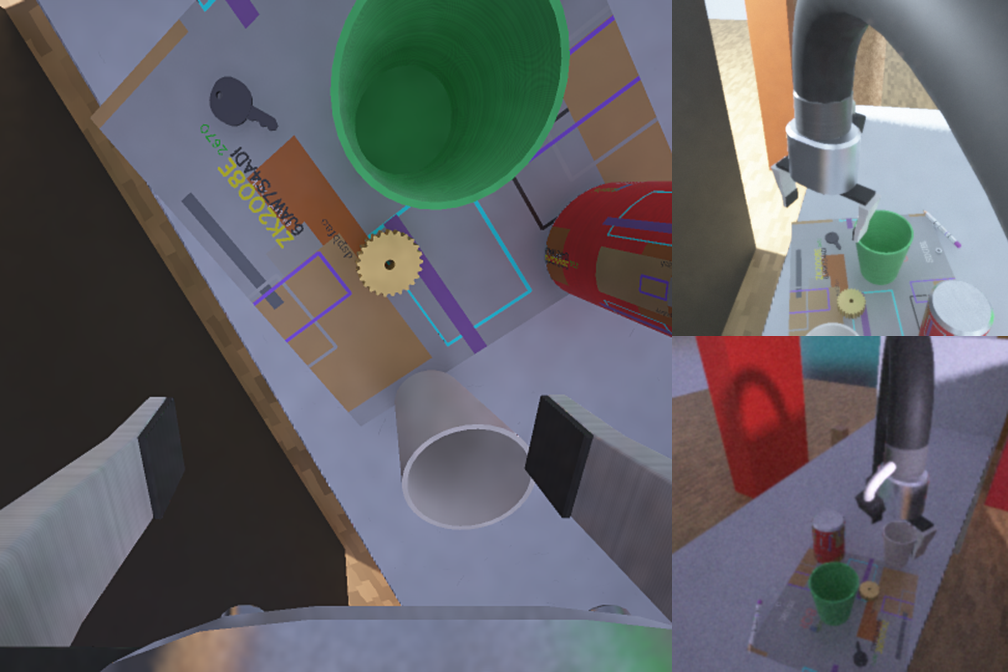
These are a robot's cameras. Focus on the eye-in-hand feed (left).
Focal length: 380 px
> How much farther forward along the tool axis is the gear than the fingertips? Give it in cm. Just the number.
16.4
> Up-down offset from the TCP line to the can, per the wrist camera? Give it in cm. Just the number. Count down as positive.
-3.5
> you're the gripper. is the key less than 10 centimeters from your fingertips? (yes/no)
no
> How far is it from the fingertips to the cup at [446, 94]? Give it in cm. Just the number.
21.7
> The gripper should point straight at the gear. How far must it move in each in-plane direction? Give it in cm. Just the number. Positive means right and down.
(+4.2, -1.4)
